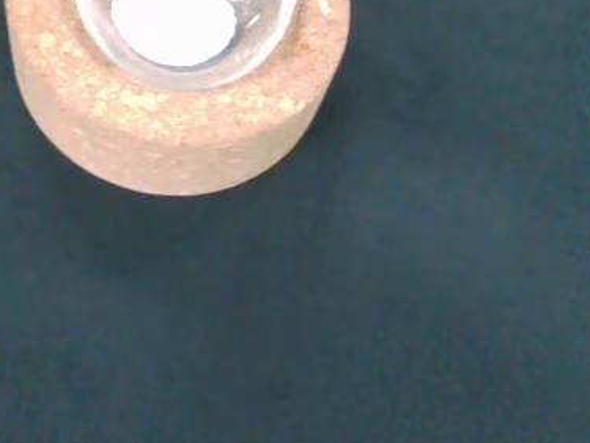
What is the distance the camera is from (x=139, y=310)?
0.721 feet

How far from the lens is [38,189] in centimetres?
22.5

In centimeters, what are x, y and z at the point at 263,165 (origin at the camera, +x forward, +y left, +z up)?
(23.4, 0.8, 1.4)

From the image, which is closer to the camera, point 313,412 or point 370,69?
point 313,412

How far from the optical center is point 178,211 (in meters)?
0.230

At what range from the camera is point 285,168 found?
0.787ft

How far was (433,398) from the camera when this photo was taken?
22.7 cm

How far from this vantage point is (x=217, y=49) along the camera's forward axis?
0.703ft

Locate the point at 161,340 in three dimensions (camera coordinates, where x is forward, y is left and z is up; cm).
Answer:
(21.8, 3.0, -2.7)

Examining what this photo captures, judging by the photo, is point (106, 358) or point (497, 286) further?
point (497, 286)

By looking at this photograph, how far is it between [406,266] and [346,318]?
0.021 meters

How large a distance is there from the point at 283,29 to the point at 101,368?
87 mm

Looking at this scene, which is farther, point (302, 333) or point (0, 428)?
point (302, 333)

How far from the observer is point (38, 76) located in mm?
206

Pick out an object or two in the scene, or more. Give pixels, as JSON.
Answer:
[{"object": "cork ring", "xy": [165, 117]}]

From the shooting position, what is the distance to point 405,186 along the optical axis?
24.5cm

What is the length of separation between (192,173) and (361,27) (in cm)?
7.0

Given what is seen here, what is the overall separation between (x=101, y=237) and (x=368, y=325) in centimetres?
6.7
